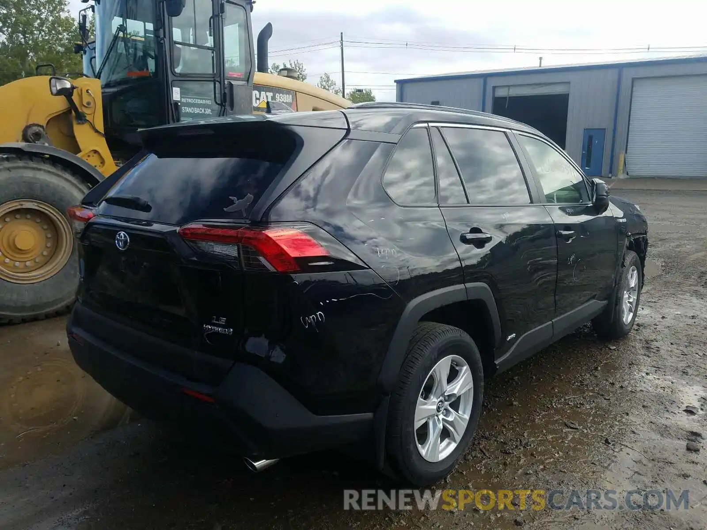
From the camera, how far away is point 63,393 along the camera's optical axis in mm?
3822

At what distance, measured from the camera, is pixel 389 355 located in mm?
2438

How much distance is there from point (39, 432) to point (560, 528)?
2964mm

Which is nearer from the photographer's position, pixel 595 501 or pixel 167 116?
pixel 595 501

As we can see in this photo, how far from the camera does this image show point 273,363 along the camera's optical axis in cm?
217

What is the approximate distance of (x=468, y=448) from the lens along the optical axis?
3.18 metres

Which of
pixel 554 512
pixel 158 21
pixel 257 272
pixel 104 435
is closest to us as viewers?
pixel 257 272

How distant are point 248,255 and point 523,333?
1.99 m

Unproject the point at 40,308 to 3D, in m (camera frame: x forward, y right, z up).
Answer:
(5.15, -2.94, -0.41)

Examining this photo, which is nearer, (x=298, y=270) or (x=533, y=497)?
(x=298, y=270)

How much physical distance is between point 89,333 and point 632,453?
3.08 metres

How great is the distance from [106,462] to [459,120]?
9.15 feet

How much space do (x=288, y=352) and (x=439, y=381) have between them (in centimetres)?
96

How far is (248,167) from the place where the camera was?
2396 mm

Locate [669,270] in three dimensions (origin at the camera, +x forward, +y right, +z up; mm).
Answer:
(7824, 4500, -79)

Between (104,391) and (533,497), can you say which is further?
(104,391)

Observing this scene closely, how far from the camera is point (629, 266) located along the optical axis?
16.0ft

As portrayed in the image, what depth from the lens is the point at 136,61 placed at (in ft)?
19.1

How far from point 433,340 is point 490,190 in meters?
1.13

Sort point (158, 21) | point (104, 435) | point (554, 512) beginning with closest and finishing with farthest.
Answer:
point (554, 512) → point (104, 435) → point (158, 21)

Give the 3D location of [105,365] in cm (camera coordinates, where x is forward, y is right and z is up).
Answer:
(264, -119, -49)

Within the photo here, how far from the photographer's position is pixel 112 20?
19.1 ft

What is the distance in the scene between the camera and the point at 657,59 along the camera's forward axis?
26672 millimetres
